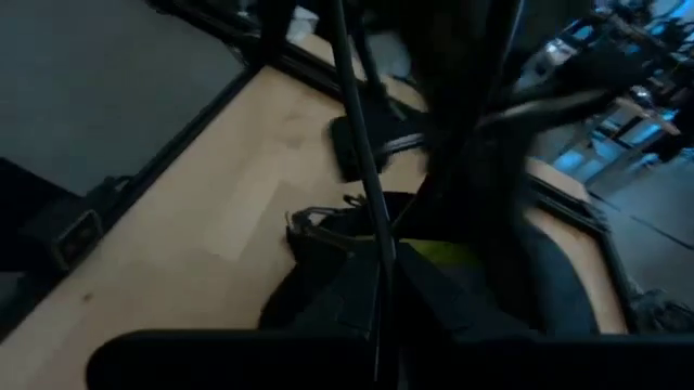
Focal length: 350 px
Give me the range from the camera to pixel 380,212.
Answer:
It's about 100 millimeters away.
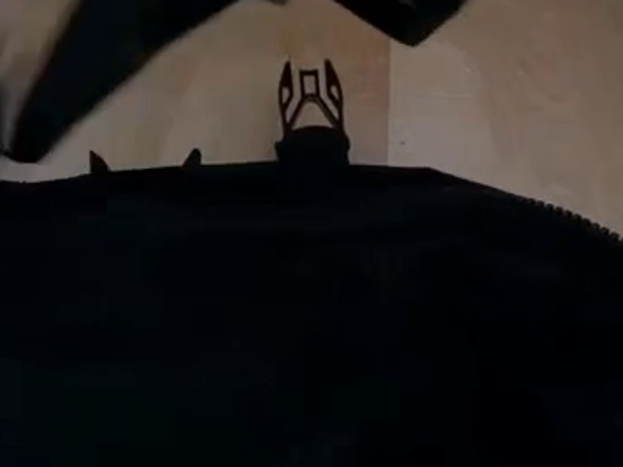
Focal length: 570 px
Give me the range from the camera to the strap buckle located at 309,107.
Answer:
It's about 258 millimeters away.
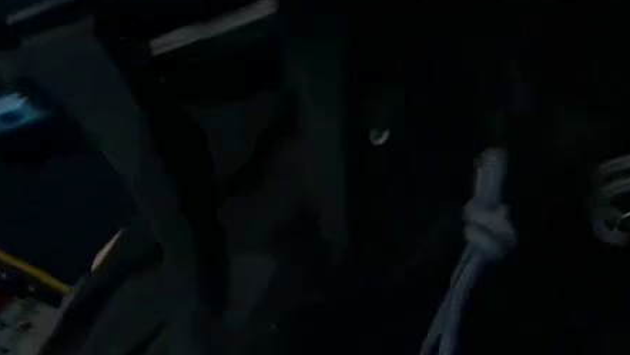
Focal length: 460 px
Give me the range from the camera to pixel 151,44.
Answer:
It's about 154 millimeters away.
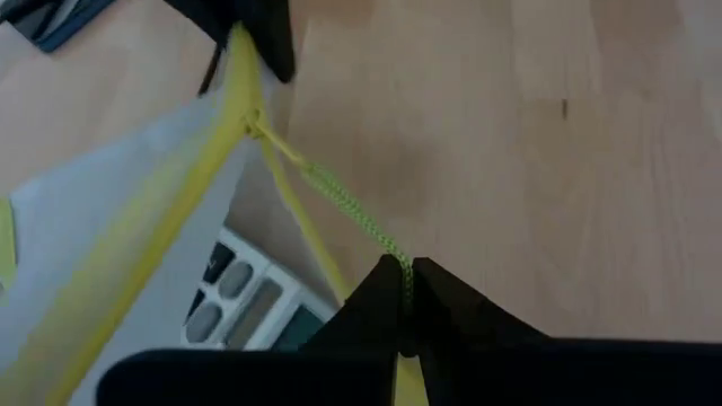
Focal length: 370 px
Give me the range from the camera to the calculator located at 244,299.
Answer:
It's about 176 millimeters away.
